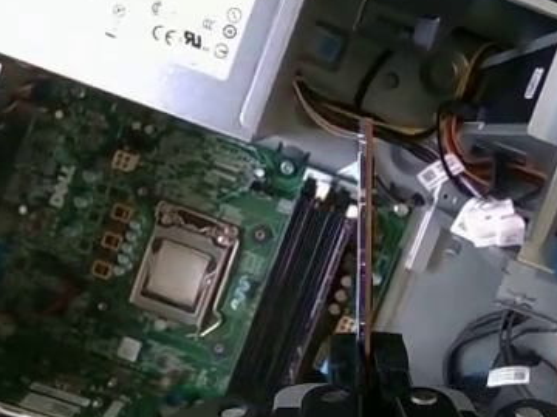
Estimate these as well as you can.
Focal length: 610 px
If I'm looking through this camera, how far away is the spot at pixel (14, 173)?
0.376 m
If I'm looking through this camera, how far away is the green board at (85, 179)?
0.366 m
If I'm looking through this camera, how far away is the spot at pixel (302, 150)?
0.373 m
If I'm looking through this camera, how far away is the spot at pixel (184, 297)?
0.376 m
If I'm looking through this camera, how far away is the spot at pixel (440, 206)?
0.368 m
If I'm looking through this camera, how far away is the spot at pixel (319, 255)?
0.365 m
